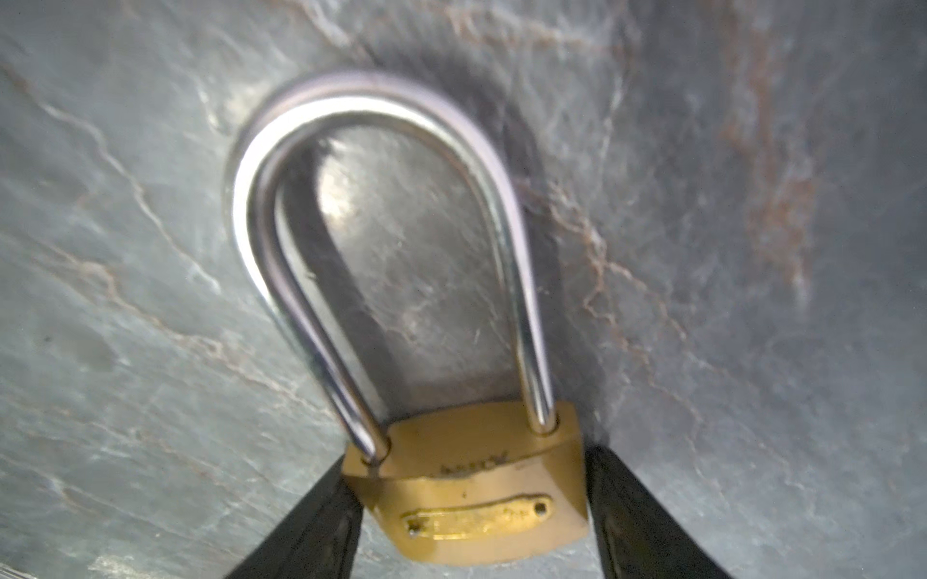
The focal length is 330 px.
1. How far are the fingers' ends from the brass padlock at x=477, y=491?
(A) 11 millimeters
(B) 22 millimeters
(B)
